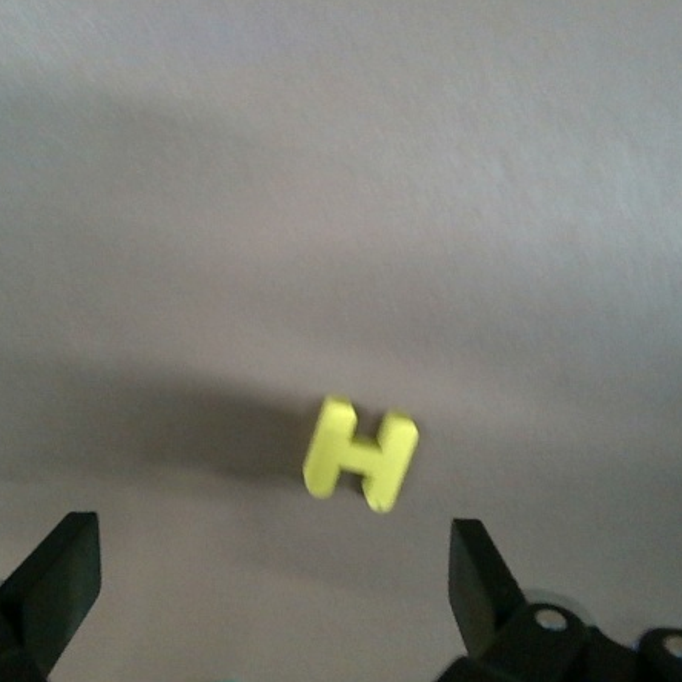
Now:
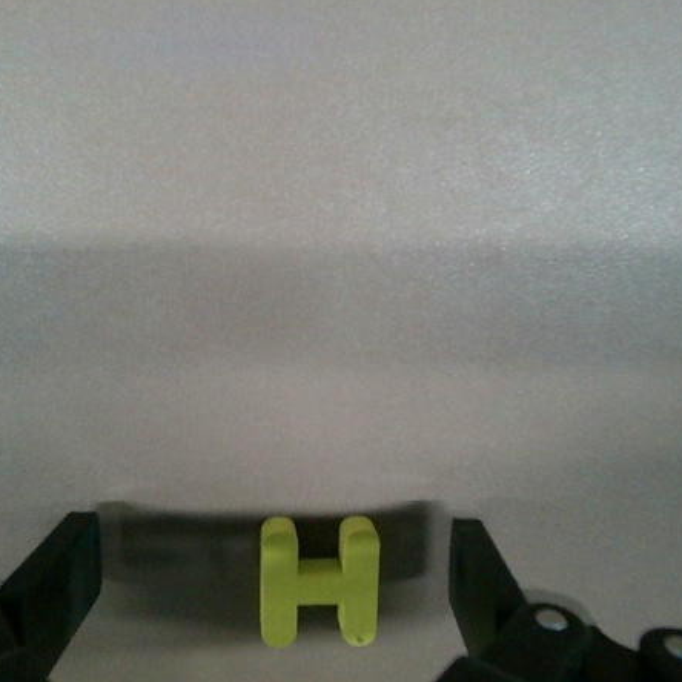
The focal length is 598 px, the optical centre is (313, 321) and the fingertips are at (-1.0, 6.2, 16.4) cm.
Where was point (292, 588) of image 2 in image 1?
[340, 452]
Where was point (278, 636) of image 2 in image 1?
[319, 487]
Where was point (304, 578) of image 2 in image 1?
[352, 447]
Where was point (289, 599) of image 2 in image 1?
[335, 460]
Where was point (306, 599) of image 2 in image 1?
[348, 464]
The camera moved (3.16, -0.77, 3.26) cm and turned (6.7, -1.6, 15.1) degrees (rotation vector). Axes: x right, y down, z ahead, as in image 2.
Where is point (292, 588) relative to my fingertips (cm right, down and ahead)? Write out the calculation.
In image 1: (340, 452)
Lens distortion: small
Corrected for the turn = (340, 452) rotated by (-6.7, 1.6, -15.1) degrees = (401, 513)
Parallax in x = 401 - 292 = 109 px
Pixels from centre = 401 - 313 = 88 px
Depth = (focal length × move right - pixels from centre × move ahead) / parallax = (598 × 3.16 - 88 × 3.26) / 109 = (1889.68 - 286.88) / 109 = 1602.8 / 109 = 14.7 cm
Right of the camera = (x - centre x) × depth / focal length = (292 - 313) × 14.7 / 598 = -0.5 cm
Down from the camera = (y - centre y) × depth / focal length = (588 - 321) × 14.7 / 598 = 6.6 cm
Offset = (right, down, depth) - fingertips = (-0.5, 6.6, 14.7) - (-1.0, 6.2, 16.4) = (0.5, 0.4, -1.7) cm
Between the fingers? yes
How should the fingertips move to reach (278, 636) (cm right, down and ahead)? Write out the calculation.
In image 1: (319, 487)
Lens distortion: small
Corrected for the turn = (319, 487) rotated by (-6.7, 1.6, -15.1) degrees = (390, 555)
Parallax in x = 390 - 278 = 112 px
Pixels from centre = 390 - 313 = 77 px
Depth = (focal length × move right - pixels from centre × move ahead) / parallax = (598 × 3.16 - 77 × 3.26) / 112 = (1889.68 - 251.02) / 112 = 1638.66 / 112 = 14.6 cm
Right of the camera = (x - centre x) × depth / focal length = (278 - 313) × 14.6 / 598 = -0.9 cm
Down from the camera = (y - centre y) × depth / focal length = (636 - 321) × 14.6 / 598 = 7.7 cm
Offset = (right, down, depth) - fingertips = (-0.9, 7.7, 14.6) - (-1.0, 6.2, 16.4) = (0.1, 1.5, -1.8) cm
Between the fingers? maybe
